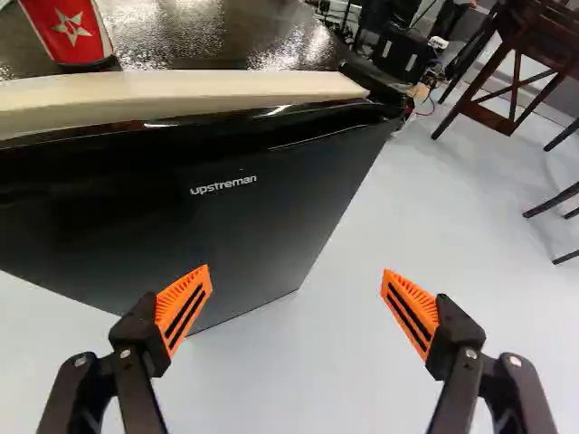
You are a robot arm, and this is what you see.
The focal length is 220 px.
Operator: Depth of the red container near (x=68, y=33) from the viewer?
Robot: 180 mm.
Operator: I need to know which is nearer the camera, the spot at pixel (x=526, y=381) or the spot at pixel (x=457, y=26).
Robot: The spot at pixel (x=526, y=381).
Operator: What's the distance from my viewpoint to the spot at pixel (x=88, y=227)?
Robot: 222 mm.
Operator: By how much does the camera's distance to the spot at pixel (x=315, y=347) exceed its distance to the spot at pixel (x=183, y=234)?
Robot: 520 mm.
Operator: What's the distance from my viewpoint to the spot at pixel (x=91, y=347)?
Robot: 690 mm.
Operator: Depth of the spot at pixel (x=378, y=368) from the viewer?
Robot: 817 mm.
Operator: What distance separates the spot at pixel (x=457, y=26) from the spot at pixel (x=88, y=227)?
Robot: 3288 mm.
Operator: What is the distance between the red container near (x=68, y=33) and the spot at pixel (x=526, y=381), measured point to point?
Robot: 397 mm.
